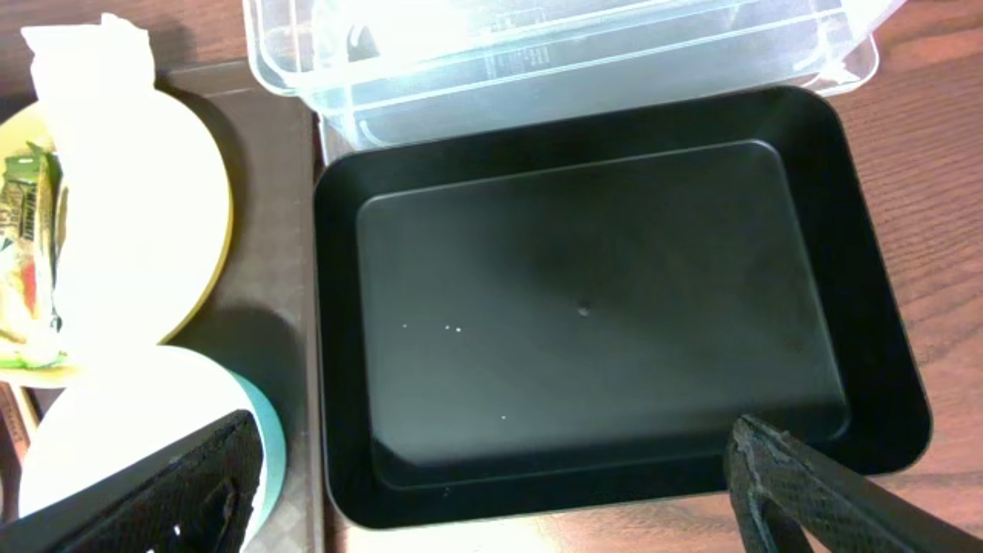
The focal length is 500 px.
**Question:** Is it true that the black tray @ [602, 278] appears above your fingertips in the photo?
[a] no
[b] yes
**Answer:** [b]

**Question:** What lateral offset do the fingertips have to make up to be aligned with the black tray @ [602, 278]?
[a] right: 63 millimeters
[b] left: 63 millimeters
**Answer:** [a]

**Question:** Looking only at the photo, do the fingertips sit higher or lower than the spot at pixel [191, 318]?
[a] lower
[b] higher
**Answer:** [a]

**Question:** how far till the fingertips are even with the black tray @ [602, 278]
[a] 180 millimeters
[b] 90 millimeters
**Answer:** [a]

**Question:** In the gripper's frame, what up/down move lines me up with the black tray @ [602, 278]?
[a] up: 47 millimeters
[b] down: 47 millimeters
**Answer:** [b]

